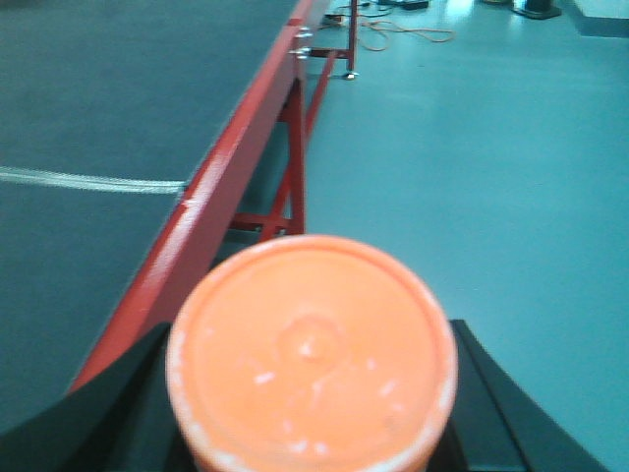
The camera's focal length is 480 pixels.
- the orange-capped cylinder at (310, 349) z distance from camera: 3.7 inches
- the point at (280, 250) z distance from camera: 4.2 inches
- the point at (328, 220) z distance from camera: 68.6 inches
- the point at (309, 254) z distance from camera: 4.2 inches
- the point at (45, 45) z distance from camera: 42.6 inches
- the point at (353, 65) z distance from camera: 98.4 inches
